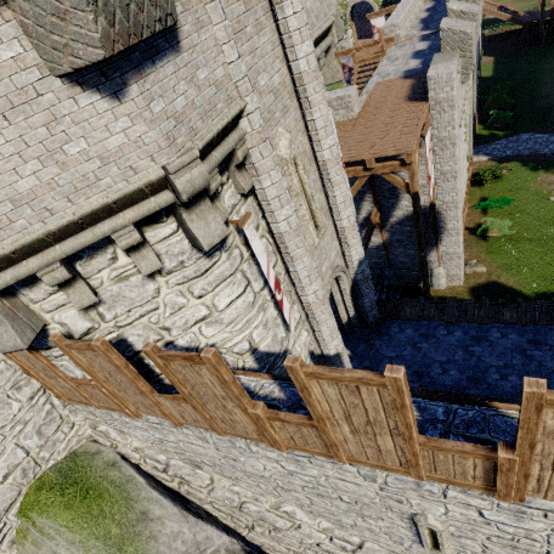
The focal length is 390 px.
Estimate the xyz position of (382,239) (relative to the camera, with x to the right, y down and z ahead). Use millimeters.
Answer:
(5655, -1898, 20760)

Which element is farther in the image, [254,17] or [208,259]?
[254,17]

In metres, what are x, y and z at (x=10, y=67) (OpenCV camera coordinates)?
(-2.62, -2.04, 4.19)

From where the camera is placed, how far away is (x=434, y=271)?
2072 centimetres

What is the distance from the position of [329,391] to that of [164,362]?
7.32ft

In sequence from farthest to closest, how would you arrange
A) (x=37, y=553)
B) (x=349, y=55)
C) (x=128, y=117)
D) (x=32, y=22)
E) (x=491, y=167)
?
(x=491, y=167), (x=349, y=55), (x=37, y=553), (x=128, y=117), (x=32, y=22)

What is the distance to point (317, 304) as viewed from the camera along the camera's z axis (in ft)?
29.3

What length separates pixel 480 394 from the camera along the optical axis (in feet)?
32.7

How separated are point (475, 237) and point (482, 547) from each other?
2136 cm

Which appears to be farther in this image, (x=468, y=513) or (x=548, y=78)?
(x=548, y=78)

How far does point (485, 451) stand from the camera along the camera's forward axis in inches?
143

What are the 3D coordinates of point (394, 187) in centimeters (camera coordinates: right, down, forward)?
(561, -416, 1866)

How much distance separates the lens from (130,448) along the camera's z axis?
8612 mm

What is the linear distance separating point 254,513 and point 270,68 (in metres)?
9.27

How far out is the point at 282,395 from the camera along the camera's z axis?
19.9ft

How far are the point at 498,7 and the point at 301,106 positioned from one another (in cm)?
5220

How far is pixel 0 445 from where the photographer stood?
7280 millimetres

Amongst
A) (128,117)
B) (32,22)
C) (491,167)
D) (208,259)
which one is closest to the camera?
(32,22)

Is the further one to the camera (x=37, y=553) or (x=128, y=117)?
(x=37, y=553)

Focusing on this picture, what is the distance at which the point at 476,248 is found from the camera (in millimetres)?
22811

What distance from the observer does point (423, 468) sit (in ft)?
14.2

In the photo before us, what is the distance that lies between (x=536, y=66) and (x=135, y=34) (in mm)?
48239

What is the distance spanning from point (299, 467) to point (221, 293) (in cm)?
318
